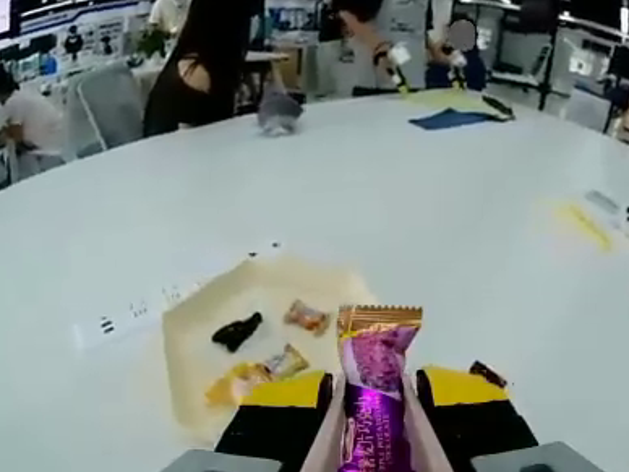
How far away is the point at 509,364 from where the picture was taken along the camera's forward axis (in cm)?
27.5

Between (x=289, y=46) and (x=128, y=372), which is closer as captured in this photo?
(x=128, y=372)

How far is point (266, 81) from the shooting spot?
347.4 cm

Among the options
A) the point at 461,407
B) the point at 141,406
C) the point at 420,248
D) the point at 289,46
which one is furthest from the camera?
the point at 289,46

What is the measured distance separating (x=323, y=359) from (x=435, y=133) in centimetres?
76.2

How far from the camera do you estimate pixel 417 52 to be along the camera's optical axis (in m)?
1.32

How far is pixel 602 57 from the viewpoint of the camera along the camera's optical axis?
11.048 ft

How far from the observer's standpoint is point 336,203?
532mm

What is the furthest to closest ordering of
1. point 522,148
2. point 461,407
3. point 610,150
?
point 610,150 > point 522,148 > point 461,407

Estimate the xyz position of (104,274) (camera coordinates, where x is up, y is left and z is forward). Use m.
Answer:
(-0.053, 0.269, 0.377)

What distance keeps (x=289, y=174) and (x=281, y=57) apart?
289.3cm

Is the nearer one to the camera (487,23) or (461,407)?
(461,407)

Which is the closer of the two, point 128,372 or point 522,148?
point 128,372

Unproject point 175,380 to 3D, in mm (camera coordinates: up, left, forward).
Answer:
(-115, 114, 244)

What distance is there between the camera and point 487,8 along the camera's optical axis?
4.07 metres

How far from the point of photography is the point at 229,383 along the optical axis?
0.25 m

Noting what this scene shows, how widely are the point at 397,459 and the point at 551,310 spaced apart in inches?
13.84

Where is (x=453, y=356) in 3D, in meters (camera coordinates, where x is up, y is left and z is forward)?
(-0.116, -0.127, 0.292)

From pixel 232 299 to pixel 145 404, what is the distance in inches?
5.54

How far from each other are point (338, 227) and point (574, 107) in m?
4.91

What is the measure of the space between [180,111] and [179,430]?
2.687 feet

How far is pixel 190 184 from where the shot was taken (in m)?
0.58

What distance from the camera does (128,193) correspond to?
0.55 meters
